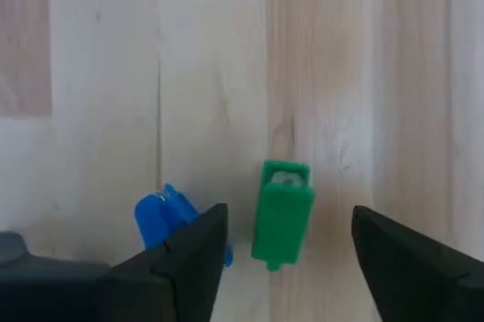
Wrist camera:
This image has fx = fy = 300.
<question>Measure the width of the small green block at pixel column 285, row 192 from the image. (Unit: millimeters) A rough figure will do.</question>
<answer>approximately 18mm</answer>
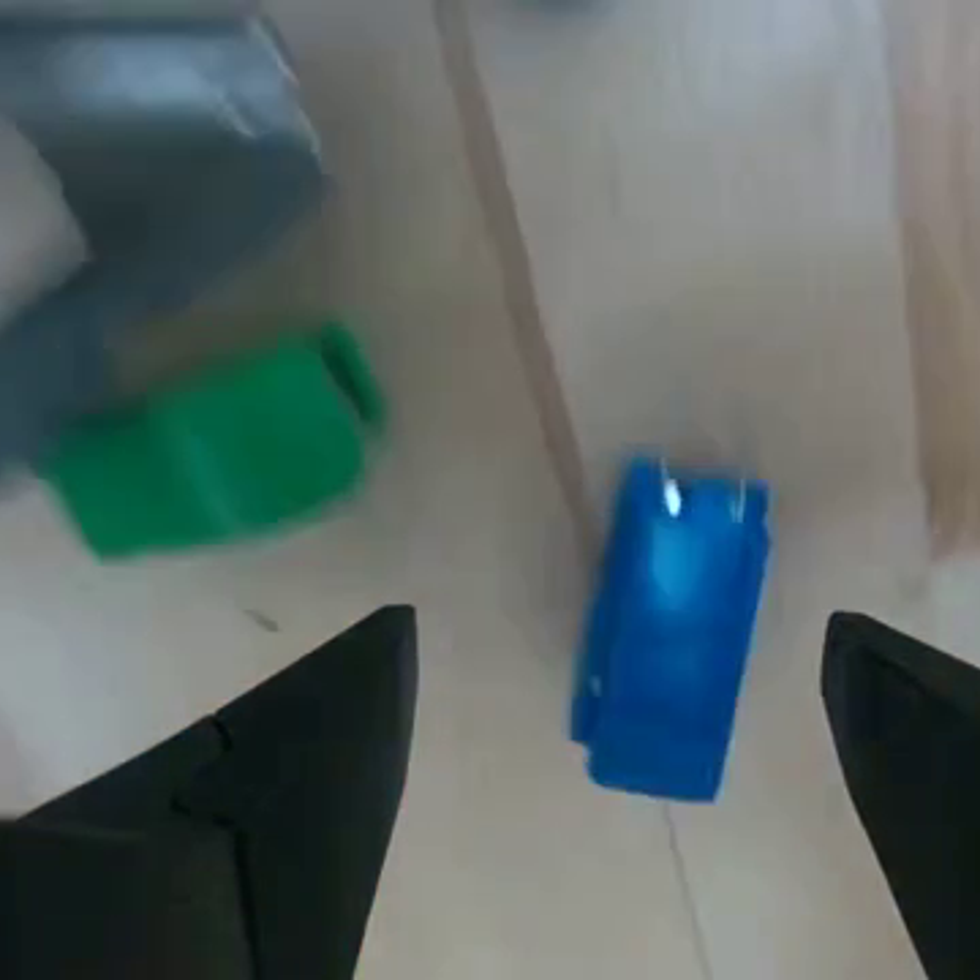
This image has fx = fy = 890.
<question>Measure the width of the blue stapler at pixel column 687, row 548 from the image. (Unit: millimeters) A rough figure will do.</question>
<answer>approximately 20mm</answer>
